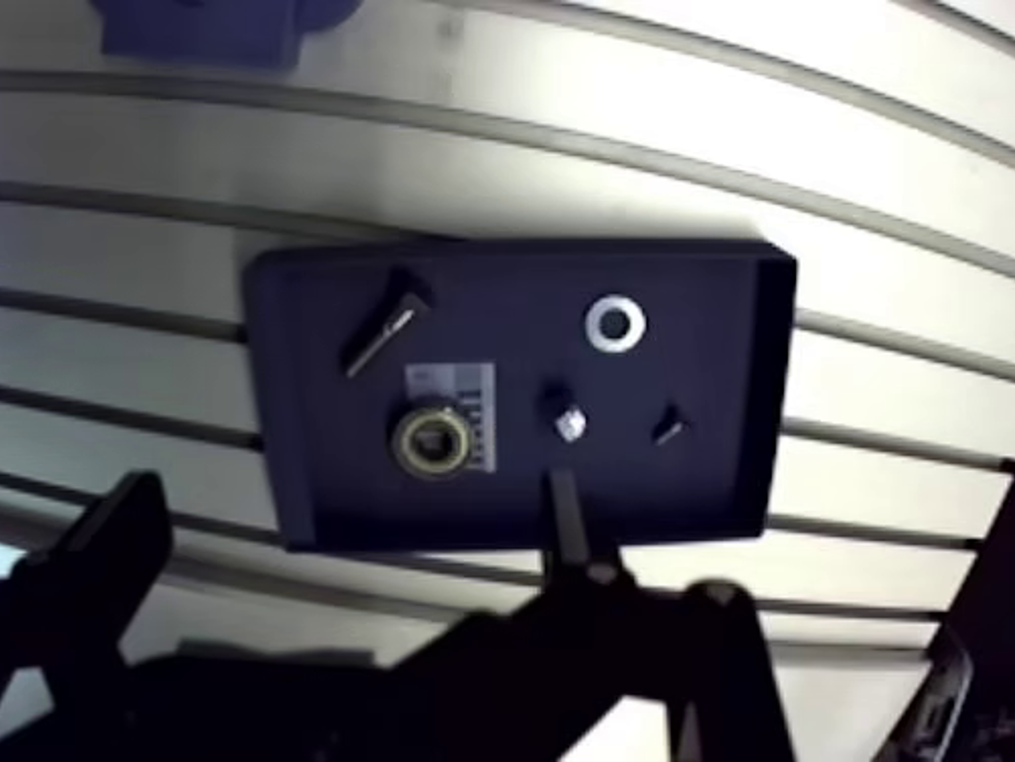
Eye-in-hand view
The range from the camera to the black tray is 340mm.
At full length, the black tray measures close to 211mm.
